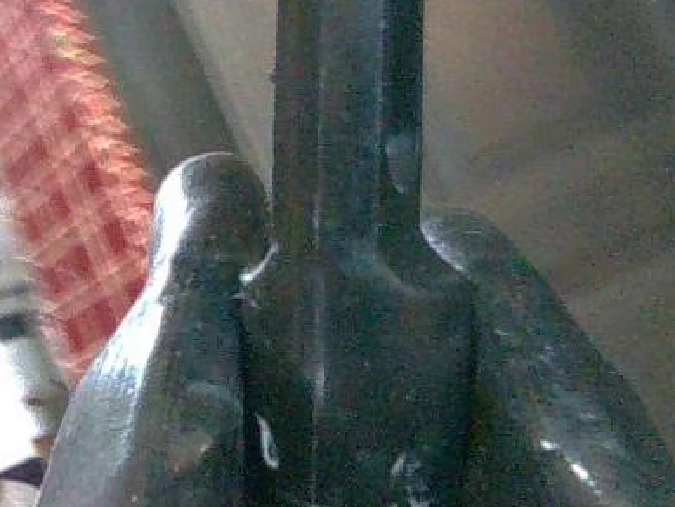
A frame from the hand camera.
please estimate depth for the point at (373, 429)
Maybe 6.3 centimeters.
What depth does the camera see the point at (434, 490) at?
The camera is 6.5 centimeters from the point at (434, 490).
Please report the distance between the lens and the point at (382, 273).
The depth is 6.2 centimeters.
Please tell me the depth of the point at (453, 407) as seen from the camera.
Roughly 6.4 centimeters from the viewpoint.
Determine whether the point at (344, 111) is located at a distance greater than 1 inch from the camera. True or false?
true
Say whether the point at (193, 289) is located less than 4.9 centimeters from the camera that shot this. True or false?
false
